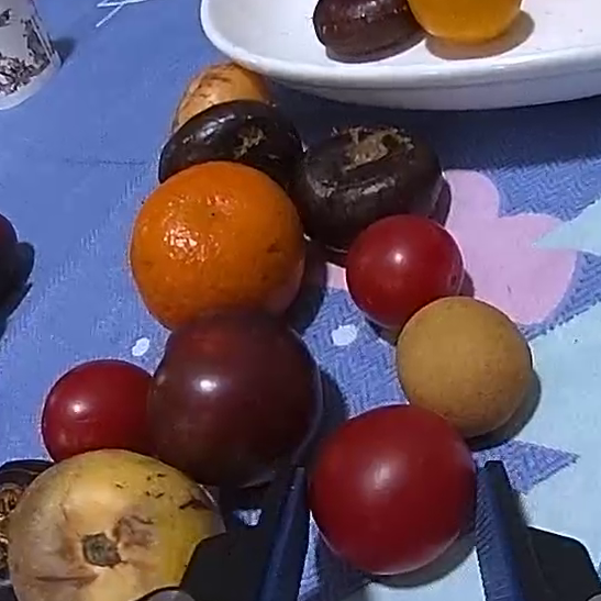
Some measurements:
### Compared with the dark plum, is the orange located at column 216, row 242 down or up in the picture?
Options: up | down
up

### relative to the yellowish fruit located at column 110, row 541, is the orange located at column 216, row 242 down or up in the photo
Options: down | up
up

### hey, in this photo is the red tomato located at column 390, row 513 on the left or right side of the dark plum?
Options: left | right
right

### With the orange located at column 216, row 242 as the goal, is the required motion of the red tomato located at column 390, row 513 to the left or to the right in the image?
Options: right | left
left

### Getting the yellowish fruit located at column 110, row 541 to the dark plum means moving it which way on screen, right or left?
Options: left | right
right

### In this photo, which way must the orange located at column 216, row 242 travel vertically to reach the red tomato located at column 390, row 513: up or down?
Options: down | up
down

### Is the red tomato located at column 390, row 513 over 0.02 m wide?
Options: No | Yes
Yes

